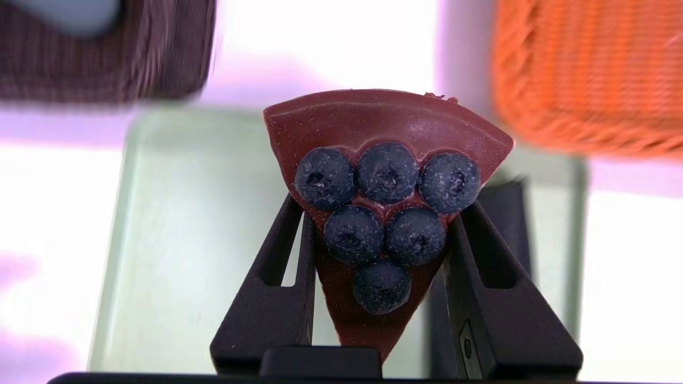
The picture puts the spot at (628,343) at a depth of 9.6 in.
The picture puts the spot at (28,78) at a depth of 13.3 in.
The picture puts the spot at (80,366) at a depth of 12.2 in.
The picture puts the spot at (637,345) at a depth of 9.6 in.
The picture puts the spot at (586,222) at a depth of 10.2 in.
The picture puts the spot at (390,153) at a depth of 3.3 in.
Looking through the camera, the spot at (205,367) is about 11.4 in away.
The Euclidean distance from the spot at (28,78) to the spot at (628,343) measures 22.3 in.
